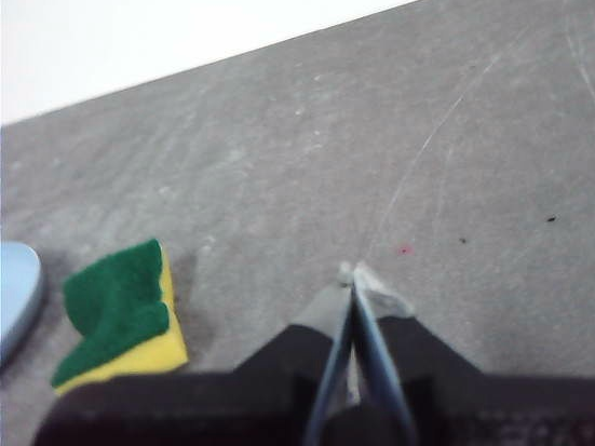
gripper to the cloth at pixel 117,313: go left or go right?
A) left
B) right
A) left
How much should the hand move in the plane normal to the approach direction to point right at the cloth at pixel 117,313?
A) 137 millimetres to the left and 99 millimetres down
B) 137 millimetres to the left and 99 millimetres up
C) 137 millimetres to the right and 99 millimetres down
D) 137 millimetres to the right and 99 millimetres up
A) 137 millimetres to the left and 99 millimetres down
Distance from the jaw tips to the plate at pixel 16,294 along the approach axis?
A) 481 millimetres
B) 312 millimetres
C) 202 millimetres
C) 202 millimetres
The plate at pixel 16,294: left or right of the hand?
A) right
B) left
B) left
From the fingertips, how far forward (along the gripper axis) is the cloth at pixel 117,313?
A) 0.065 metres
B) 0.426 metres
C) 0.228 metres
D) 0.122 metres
D) 0.122 metres
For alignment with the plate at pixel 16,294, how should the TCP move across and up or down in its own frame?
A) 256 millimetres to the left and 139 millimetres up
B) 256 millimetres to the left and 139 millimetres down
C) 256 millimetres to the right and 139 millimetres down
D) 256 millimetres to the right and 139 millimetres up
B) 256 millimetres to the left and 139 millimetres down
